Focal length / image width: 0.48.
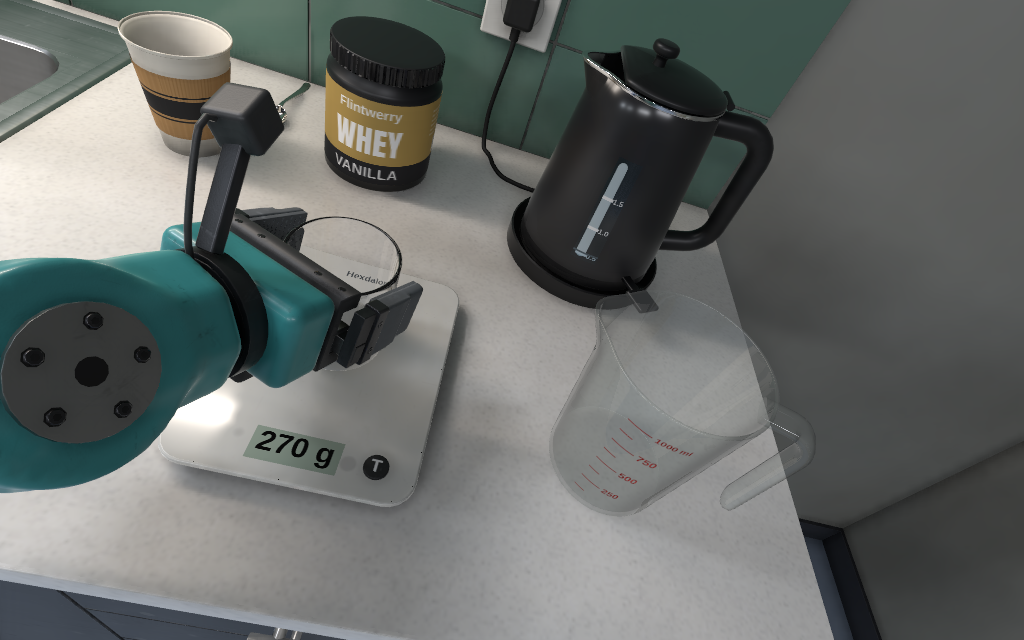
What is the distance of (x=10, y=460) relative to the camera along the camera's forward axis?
0.164 meters

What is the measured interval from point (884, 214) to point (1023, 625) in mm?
958

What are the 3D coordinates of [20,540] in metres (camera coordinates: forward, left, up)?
(0.289, 0.278, -0.125)

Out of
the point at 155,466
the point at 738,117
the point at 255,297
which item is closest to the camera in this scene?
the point at 255,297

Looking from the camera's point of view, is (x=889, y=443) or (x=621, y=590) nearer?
(x=621, y=590)

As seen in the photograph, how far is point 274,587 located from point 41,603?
42.8 cm

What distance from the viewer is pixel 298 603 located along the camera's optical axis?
30.7 centimetres

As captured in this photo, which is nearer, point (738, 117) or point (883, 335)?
point (738, 117)

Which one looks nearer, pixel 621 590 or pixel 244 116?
pixel 244 116

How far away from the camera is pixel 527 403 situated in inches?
17.74

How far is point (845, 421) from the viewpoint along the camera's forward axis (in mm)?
1135

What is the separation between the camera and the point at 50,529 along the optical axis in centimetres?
29.7

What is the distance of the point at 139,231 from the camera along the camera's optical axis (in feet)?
1.488

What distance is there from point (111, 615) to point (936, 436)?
1.498 m

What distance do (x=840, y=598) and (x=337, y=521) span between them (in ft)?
5.402

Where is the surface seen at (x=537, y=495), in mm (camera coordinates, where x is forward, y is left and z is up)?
(396, -20, -136)

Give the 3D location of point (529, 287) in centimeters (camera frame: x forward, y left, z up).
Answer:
(55.1, -1.9, 3.5)

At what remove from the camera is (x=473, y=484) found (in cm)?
38.7

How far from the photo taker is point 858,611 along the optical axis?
1379 millimetres

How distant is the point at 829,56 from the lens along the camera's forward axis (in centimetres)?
61.8

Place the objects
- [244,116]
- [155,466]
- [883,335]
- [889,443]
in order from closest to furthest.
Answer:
[244,116]
[155,466]
[883,335]
[889,443]

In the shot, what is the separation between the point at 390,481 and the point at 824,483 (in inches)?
53.82

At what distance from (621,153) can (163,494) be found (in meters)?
0.430
